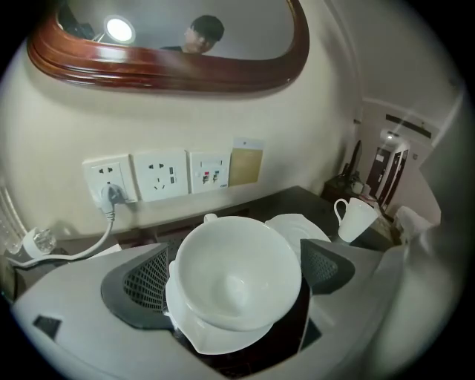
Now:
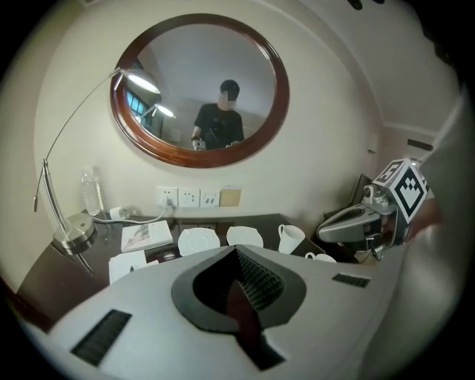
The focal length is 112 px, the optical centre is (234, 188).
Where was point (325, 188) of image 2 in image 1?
[331, 153]
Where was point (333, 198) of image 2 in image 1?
[331, 167]
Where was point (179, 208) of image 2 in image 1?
[144, 206]
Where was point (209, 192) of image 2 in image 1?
[208, 157]
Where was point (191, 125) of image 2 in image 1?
out of view
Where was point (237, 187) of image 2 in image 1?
[258, 144]
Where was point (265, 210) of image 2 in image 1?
[286, 183]
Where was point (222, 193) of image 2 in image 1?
[233, 157]
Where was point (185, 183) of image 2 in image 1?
[147, 139]
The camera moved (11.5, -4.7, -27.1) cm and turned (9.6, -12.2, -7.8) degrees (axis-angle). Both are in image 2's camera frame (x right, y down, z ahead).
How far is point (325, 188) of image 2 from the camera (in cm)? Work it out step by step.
Match in image 1: (331, 153)
Lens distortion: too large to triangulate
Depth ≈ 80.4 cm
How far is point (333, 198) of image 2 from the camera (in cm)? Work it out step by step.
Match in image 1: (331, 167)
Lens distortion: too large to triangulate
Depth ≈ 93.1 cm
